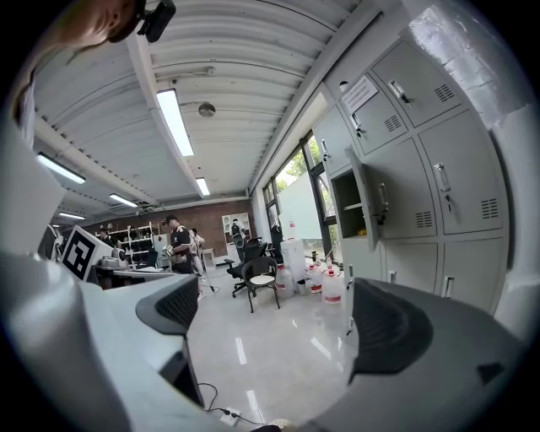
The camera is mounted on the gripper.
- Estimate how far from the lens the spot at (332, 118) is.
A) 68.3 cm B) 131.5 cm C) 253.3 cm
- A
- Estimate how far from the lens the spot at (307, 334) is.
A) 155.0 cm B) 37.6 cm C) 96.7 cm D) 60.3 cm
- C
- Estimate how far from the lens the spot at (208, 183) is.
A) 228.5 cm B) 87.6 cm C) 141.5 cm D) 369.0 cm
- D
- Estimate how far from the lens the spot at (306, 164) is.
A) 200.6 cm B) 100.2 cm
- A
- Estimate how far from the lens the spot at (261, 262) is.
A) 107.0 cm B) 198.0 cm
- B
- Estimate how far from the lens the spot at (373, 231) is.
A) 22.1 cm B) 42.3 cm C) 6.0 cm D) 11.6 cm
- B
